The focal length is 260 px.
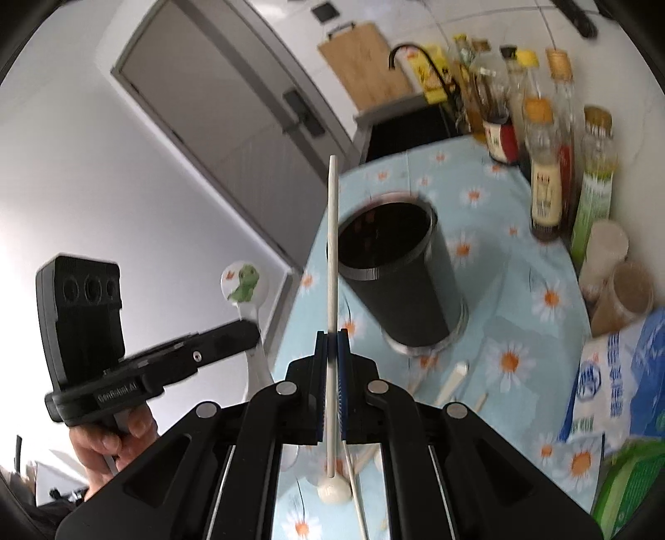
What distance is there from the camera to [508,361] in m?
0.225

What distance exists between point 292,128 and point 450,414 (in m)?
1.308

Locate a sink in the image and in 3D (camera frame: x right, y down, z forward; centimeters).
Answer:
(416, 129), at (35.5, -60.2, 88.3)

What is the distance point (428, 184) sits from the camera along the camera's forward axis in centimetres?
49.0

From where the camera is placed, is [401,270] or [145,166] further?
[145,166]

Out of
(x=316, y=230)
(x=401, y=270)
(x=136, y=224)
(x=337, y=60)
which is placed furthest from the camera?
(x=316, y=230)

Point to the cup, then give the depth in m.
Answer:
[399,283], 0.195 m

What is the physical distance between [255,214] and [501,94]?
1587mm

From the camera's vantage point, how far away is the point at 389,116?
89.3 centimetres

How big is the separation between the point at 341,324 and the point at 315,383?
1.037ft

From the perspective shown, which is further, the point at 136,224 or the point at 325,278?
the point at 136,224

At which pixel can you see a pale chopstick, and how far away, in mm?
(333, 249), 130 mm

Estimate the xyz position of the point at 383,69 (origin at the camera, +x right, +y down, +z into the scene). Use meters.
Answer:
(0.216, -0.829, 0.761)

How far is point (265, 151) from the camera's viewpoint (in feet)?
4.084

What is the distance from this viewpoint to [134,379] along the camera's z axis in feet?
0.311

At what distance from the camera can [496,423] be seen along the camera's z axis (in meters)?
0.191

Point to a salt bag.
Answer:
[615,382]

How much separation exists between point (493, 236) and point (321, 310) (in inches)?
12.18

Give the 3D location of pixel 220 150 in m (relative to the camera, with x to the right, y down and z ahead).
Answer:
(-0.641, -0.733, 1.263)

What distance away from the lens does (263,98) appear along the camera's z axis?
984 mm

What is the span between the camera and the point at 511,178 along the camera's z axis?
0.368m
